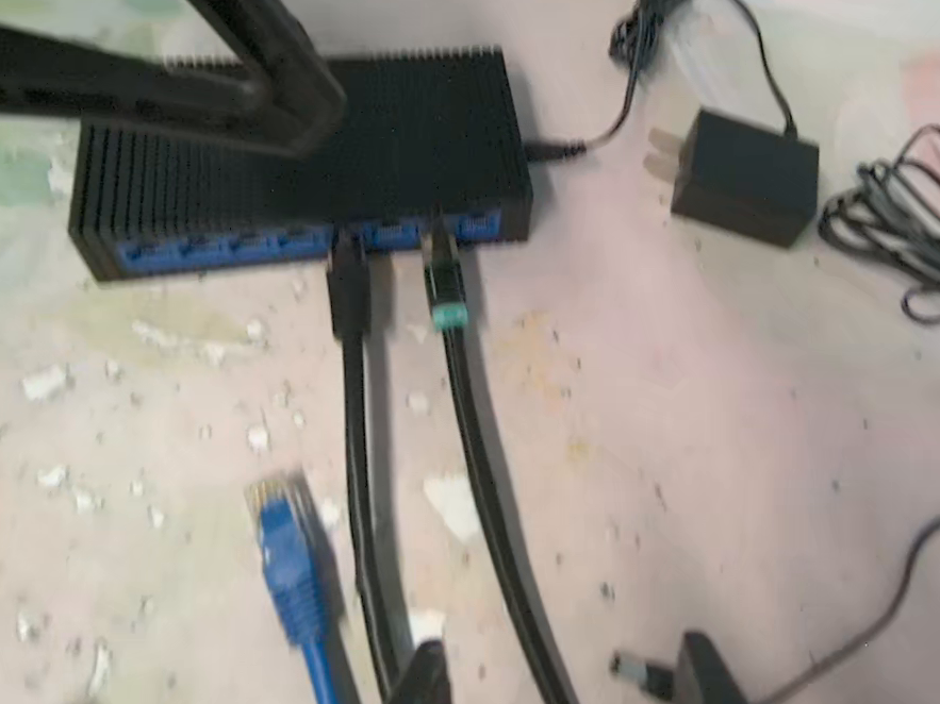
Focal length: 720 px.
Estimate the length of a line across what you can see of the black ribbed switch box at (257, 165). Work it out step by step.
Actual span ≈ 14.0 cm
Opposite edges: (74, 184), (521, 140)
Apparent span = √((521 − 74)² + (184 − 140)²) = 449 px
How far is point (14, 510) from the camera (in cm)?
19.7
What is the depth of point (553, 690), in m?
0.19
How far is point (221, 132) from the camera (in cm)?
13.1
